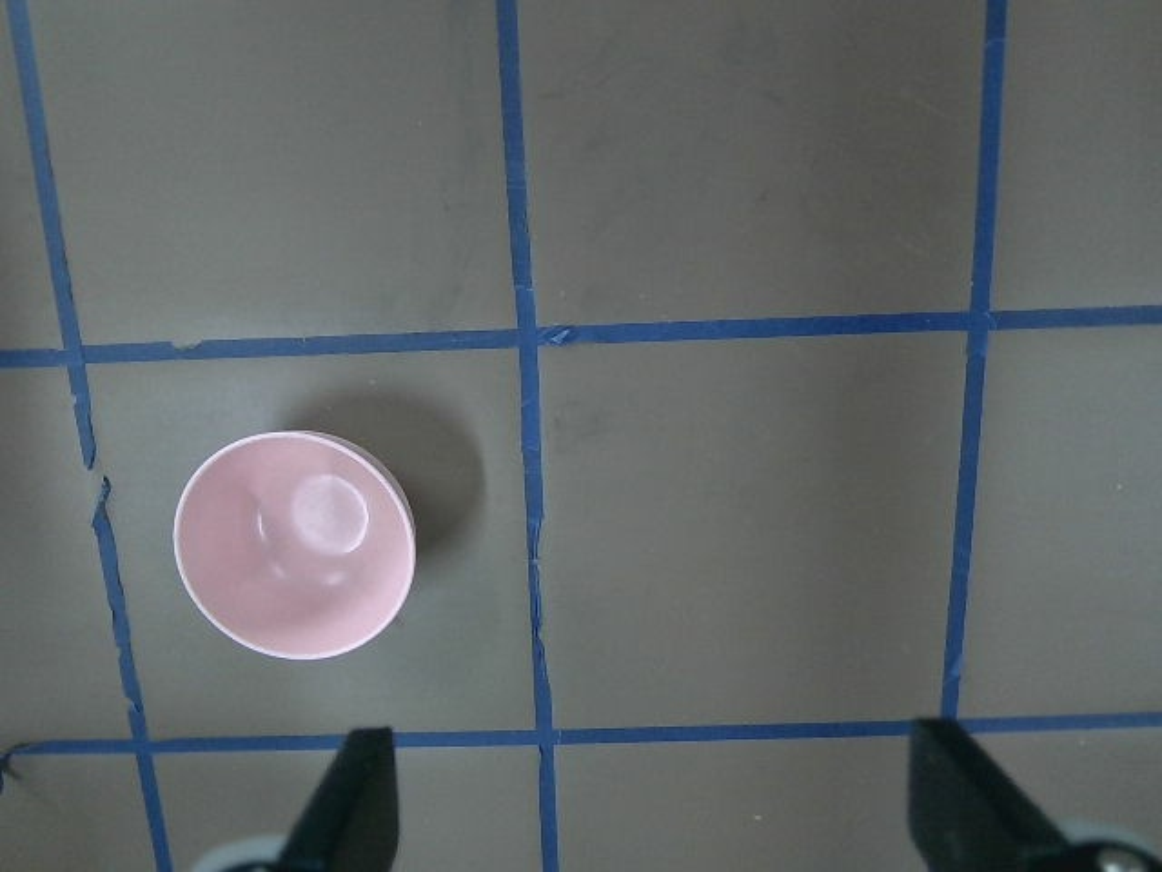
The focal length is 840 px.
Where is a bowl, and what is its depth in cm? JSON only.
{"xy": [293, 522], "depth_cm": 46.4}
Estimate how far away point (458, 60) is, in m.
0.41
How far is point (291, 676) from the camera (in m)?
0.49
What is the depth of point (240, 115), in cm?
41.9
